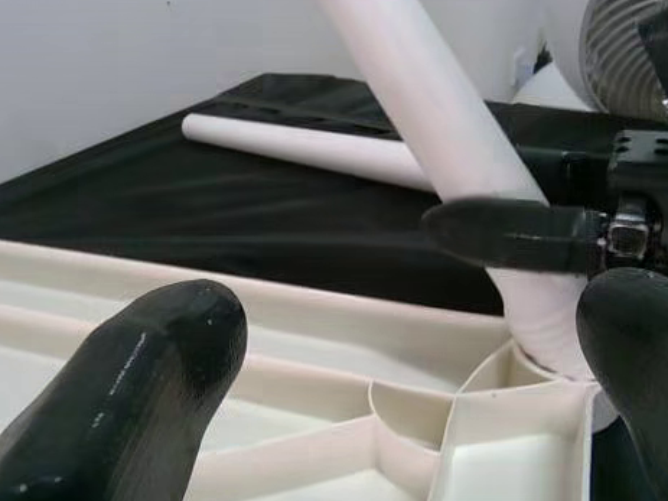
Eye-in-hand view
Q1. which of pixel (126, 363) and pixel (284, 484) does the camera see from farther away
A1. Pixel (284, 484).

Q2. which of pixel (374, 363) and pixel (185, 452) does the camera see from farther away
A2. Pixel (374, 363).

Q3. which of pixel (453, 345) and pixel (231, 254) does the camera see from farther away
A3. Pixel (231, 254).

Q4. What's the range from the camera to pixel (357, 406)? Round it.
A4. 27 centimeters.

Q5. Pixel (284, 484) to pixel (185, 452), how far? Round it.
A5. 19 centimeters.

